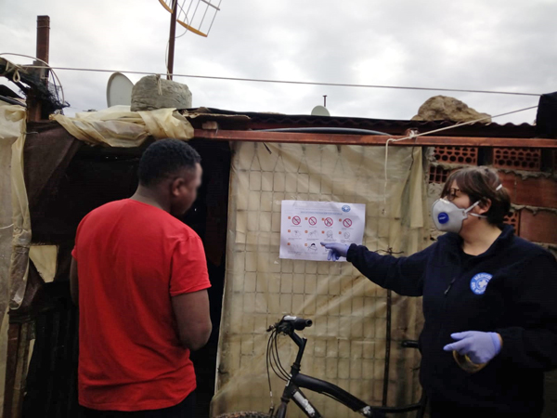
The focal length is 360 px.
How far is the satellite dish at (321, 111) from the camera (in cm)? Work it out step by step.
Edge pixels: (310, 113), (329, 114)
Physical size ≈ 30.3 cm
Size in the image = sqrt((329 - 310)^2 + (114 - 113)^2) = 19 px
Distance = focal length * physical size / size in the image = 360 * 30.3 / 19 = 574.1 cm
